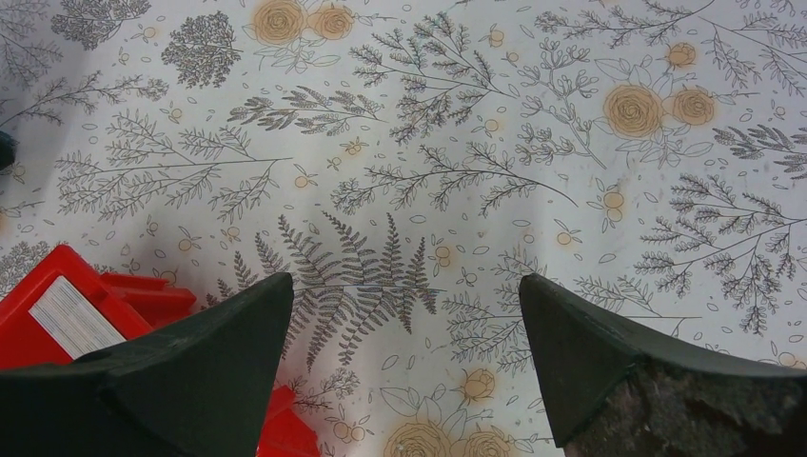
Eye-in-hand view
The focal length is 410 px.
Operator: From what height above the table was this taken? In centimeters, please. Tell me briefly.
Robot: It's 26.4 cm up.
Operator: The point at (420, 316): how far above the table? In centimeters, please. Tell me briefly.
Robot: It's 0.0 cm up.
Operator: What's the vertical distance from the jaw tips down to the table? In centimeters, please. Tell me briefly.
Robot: I'd estimate 11.4 cm.
